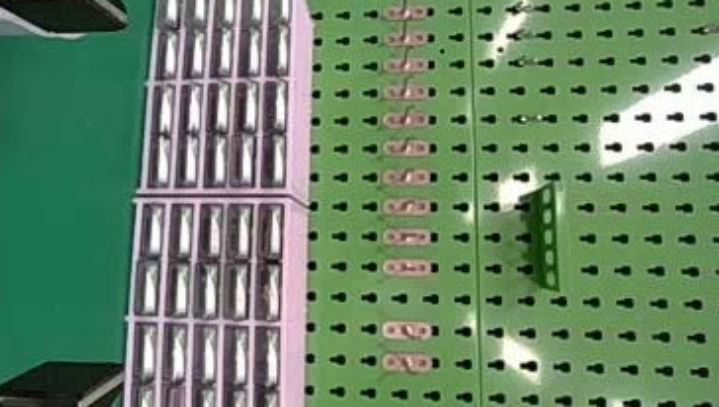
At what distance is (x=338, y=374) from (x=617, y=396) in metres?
0.427

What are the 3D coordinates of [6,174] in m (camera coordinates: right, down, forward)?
(-0.328, -0.027, 0.376)

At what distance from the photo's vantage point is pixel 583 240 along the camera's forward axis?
710mm

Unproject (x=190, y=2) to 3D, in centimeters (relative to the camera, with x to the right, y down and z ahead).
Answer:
(-24.9, -29.6, 61.0)

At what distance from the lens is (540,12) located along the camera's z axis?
2.459 ft

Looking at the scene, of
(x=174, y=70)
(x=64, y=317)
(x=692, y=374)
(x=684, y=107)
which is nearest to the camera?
(x=64, y=317)

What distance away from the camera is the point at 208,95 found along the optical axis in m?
0.598

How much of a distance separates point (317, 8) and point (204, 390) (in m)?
0.653

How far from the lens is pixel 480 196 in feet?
2.349

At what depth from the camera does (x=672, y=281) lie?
68.5cm

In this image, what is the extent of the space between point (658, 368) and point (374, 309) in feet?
1.464

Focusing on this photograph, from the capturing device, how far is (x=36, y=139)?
0.410m

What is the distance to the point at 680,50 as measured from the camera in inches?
28.76

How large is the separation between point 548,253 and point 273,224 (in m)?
0.410

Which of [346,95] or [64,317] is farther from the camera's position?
[346,95]

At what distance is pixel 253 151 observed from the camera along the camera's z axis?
1.903ft

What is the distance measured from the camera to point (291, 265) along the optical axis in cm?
58.7

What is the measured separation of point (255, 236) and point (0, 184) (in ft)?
0.909

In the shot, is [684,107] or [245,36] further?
[684,107]

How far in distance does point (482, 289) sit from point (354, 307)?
20.9cm

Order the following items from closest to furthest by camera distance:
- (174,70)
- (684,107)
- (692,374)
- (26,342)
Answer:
(26,342), (174,70), (692,374), (684,107)

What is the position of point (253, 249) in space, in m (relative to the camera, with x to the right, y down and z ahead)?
(-0.141, 0.062, 0.561)

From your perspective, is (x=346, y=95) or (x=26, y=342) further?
(x=346, y=95)
